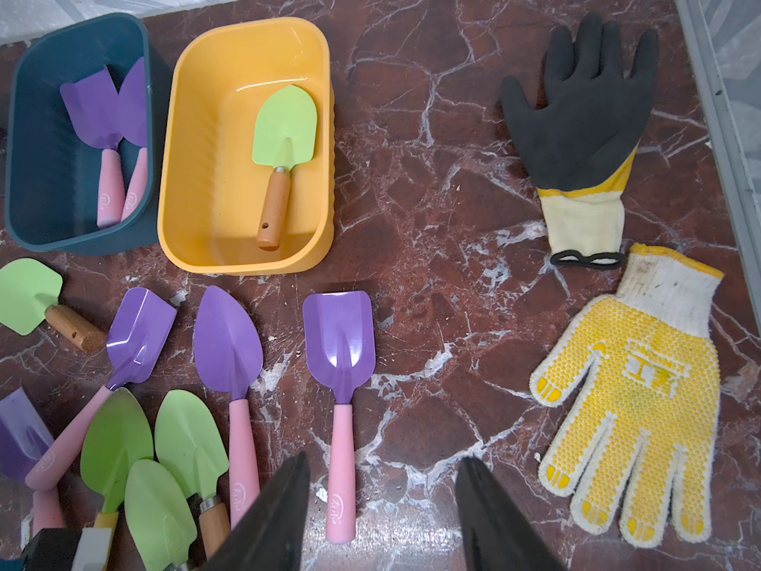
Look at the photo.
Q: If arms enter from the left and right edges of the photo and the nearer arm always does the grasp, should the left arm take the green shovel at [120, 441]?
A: yes
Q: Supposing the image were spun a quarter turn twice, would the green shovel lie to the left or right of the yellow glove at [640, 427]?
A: right
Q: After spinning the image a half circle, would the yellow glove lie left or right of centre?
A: left
